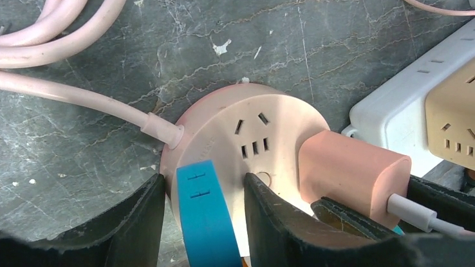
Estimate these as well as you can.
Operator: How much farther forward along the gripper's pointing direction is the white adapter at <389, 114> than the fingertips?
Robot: 4.5 centimeters or so.
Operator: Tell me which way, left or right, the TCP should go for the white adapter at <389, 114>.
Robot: My answer: right.
